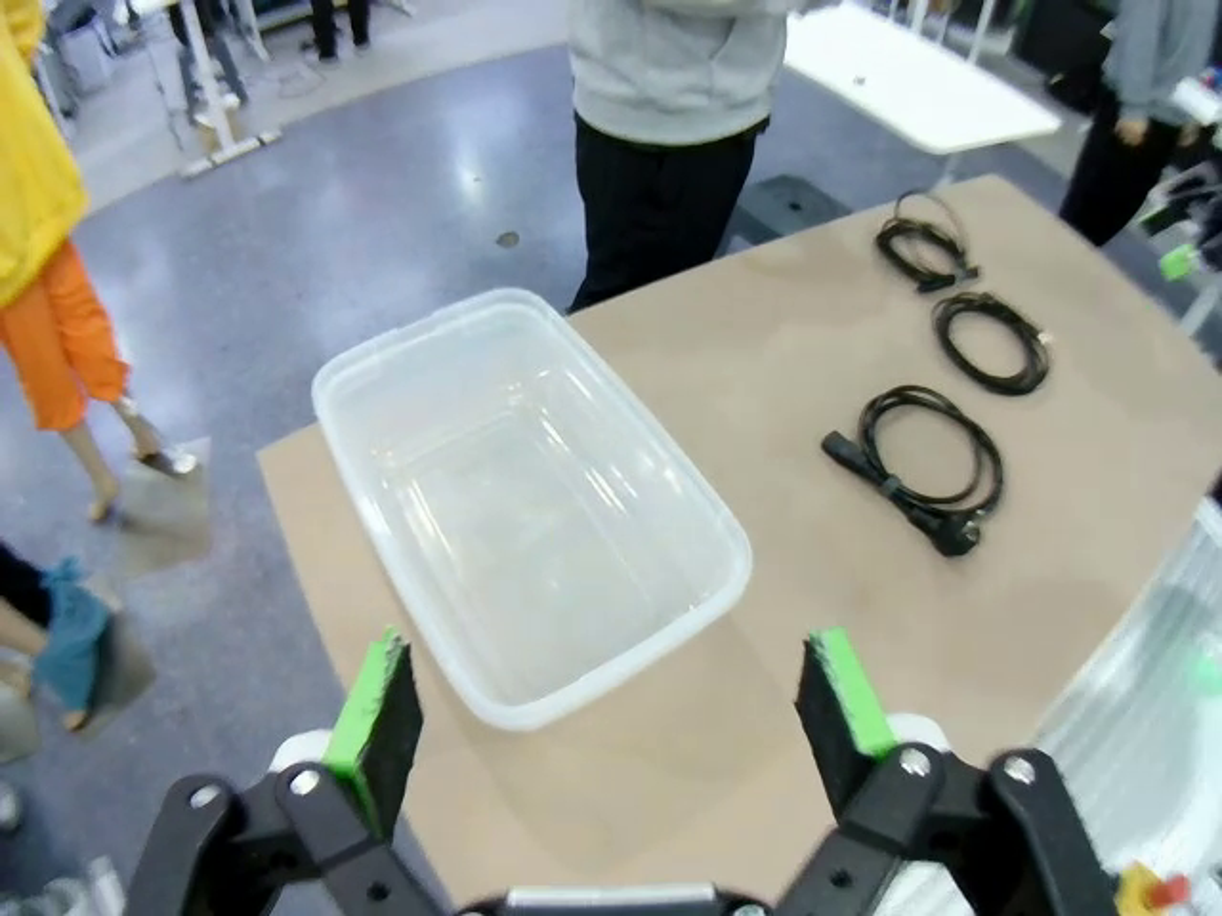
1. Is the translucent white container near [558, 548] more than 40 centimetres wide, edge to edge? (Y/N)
N
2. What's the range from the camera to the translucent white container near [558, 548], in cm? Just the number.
56.2
